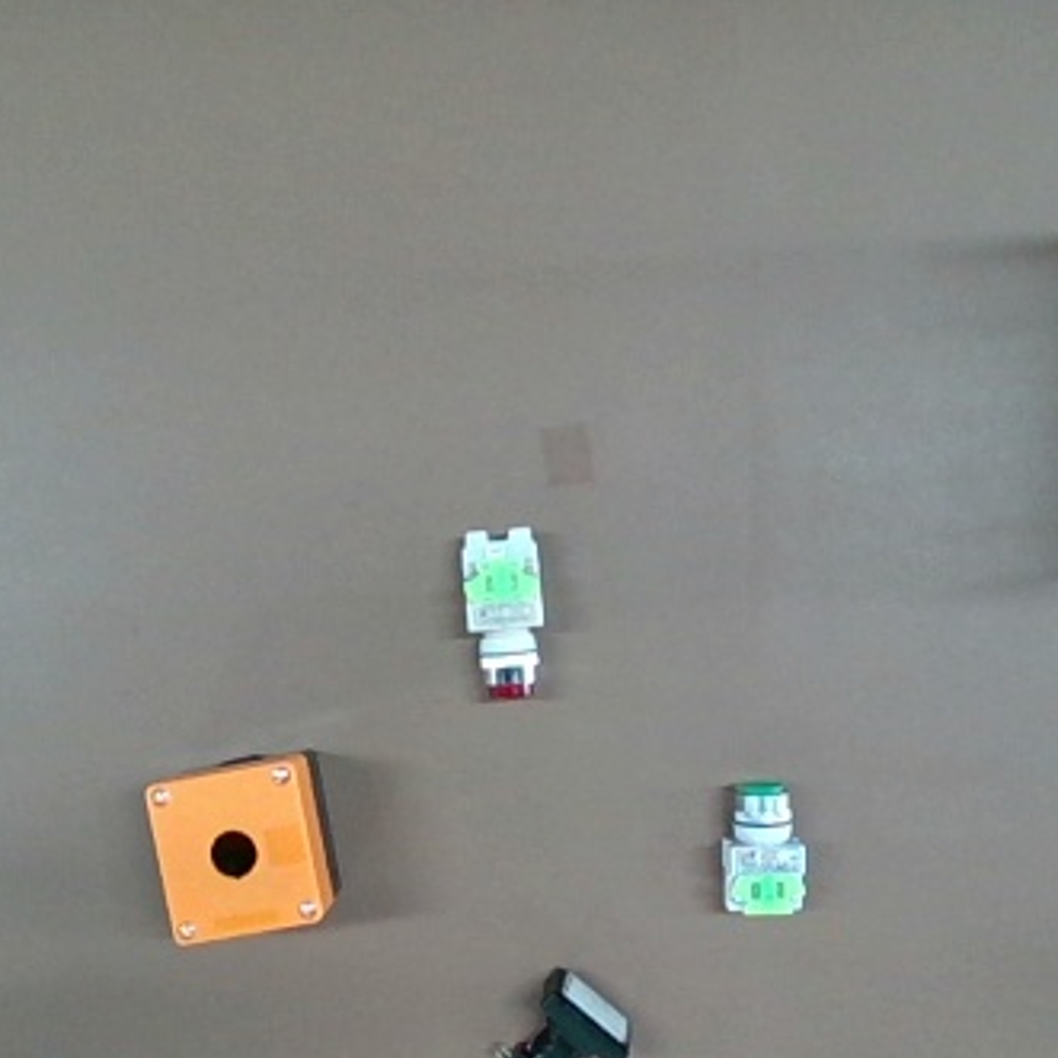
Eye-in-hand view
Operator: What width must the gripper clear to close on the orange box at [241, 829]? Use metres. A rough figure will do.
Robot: My estimate is 0.08m.
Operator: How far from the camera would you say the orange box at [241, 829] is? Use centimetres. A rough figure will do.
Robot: The orange box at [241, 829] sits about 58cm away.
